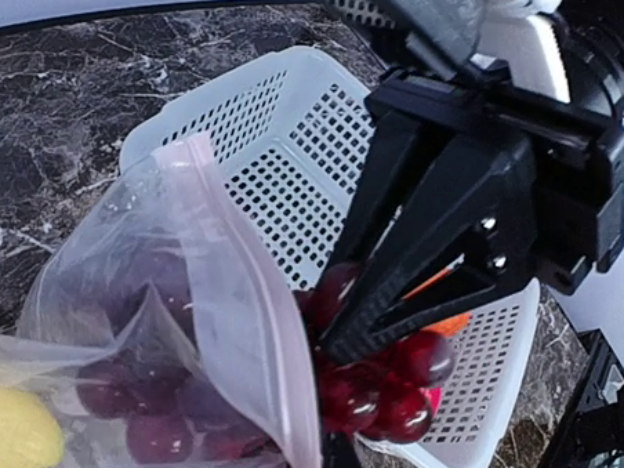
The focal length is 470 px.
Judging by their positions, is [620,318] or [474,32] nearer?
[474,32]

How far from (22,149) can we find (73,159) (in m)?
0.05

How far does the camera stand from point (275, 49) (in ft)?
1.93

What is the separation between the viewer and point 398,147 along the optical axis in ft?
0.50

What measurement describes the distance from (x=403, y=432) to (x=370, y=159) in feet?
0.30

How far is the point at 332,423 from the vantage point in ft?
0.45

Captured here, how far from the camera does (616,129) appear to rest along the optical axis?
0.368 ft

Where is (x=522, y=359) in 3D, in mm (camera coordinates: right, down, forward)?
(184, 113, 380)

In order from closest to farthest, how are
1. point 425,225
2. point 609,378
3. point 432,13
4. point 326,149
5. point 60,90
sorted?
point 432,13, point 425,225, point 60,90, point 326,149, point 609,378

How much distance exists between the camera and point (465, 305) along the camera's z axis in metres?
0.16

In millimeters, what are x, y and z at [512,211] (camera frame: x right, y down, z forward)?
(62, -6, 136)

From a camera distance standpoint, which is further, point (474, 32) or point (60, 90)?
point (60, 90)

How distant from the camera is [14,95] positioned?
36.3 centimetres

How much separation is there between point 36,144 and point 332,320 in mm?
340

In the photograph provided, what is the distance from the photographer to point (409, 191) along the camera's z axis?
0.505 feet

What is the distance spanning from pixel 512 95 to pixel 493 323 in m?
0.35

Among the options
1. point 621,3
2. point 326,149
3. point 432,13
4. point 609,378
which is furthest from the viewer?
point 609,378

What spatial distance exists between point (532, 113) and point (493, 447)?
0.28 metres

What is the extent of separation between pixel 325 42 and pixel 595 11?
21.39 inches

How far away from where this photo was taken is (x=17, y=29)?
1.291 ft

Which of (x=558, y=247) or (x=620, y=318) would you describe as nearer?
(x=558, y=247)

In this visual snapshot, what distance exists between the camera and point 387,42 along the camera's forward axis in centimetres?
11.7

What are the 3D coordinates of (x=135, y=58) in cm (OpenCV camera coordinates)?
(-18.9, -18.5, 45.8)
